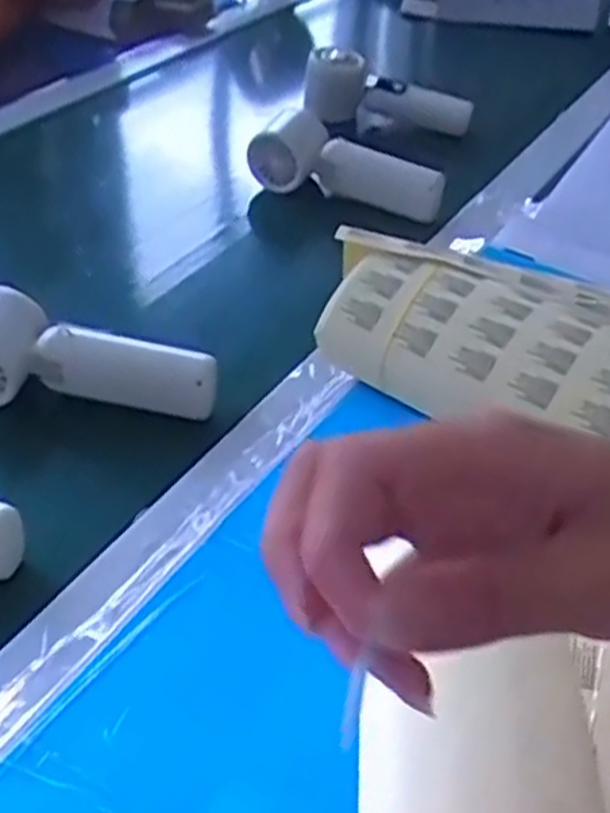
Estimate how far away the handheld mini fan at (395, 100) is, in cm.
81.6
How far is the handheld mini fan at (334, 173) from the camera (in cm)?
69.3
